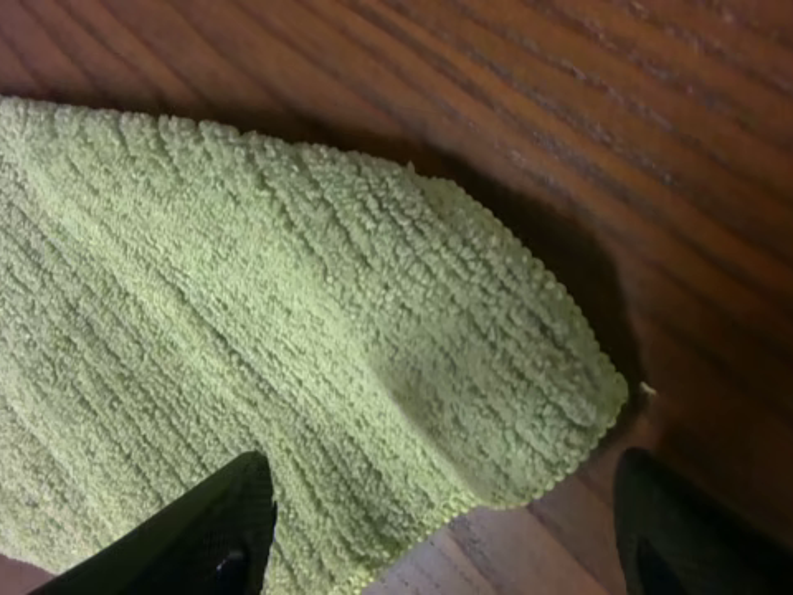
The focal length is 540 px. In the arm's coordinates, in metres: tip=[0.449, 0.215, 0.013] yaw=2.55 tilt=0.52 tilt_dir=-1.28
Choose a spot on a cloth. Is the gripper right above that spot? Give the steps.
Cloth: pixel (207, 291)
Spot straight below the gripper: (453, 473)
Offset right in the picture ≈ -0.064 m
Offset up in the picture ≈ 0.031 m
Picture right, in the arm's axes = (cos(yaw), sin(yaw)) = (cos(2.55), sin(2.55)) = (-0.830, 0.558)
Picture up, in the arm's axes = (-sin(yaw), cos(yaw)) = (-0.558, -0.830)
Move = offset right × picture right + offset up × picture up = -0.064 × (-0.830, 0.558) + 0.031 × (-0.558, -0.830) = (0.036, -0.061) m
Goal = tip + move = (0.449, 0.215) + (0.036, -0.061) = (0.485, 0.154) m
Length of the move = √(0.036² + (-0.061)²) = 0.071 m
Lined up (within 0.02 m)? 0.071 ≥ 0.02, so no
